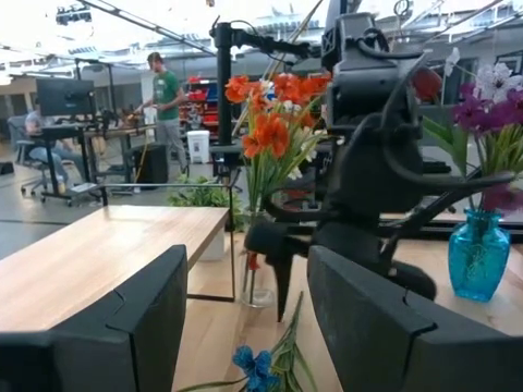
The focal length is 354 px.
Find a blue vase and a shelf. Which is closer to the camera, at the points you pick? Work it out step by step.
Blue vase: at (480, 256), depth ≈ 48.7 cm
Shelf: at (84, 261), depth ≈ 34.3 cm
Comparison: 34.3 < 48.7
Answer: shelf
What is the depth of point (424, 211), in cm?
72.5
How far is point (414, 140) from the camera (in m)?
0.268
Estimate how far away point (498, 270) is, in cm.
48.4
